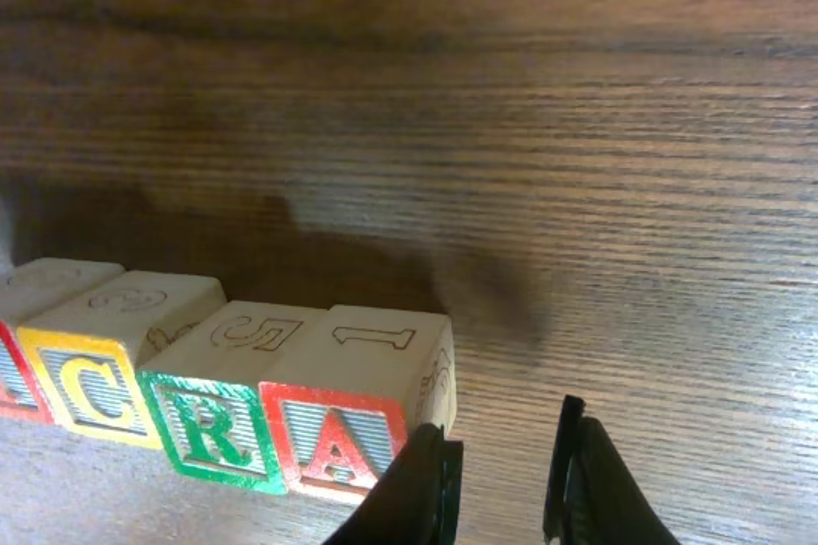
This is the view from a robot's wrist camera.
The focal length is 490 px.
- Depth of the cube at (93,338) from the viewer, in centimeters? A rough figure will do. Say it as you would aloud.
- Ten centimetres
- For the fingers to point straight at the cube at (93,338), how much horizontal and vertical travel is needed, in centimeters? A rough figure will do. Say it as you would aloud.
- Left eight centimetres, up two centimetres
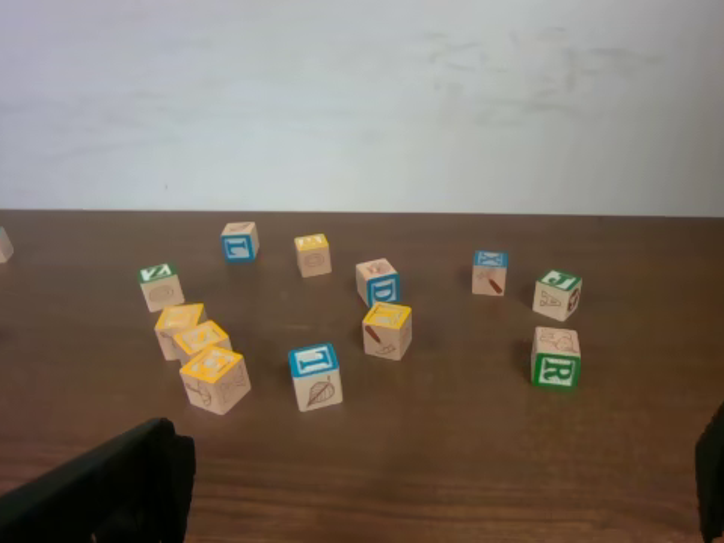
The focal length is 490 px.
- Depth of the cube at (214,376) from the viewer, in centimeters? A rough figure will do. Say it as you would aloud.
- Thirty-two centimetres
